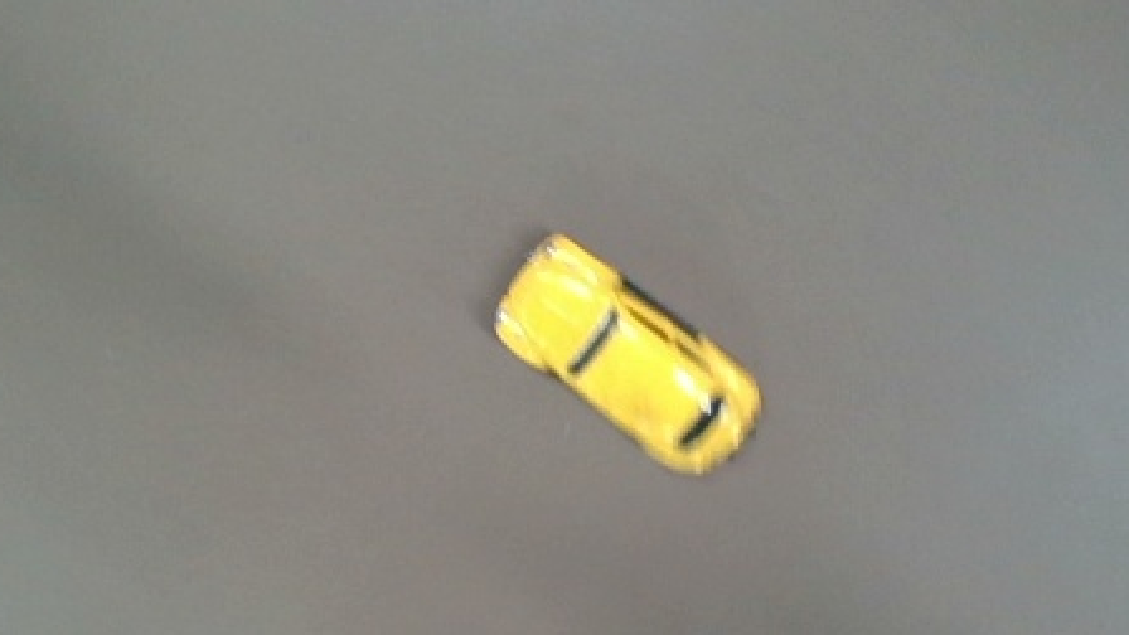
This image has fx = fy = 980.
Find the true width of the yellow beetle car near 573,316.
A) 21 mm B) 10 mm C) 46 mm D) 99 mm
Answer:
C
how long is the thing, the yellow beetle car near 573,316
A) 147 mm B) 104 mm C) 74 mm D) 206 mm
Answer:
B
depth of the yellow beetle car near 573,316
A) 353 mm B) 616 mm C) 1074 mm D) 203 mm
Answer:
A
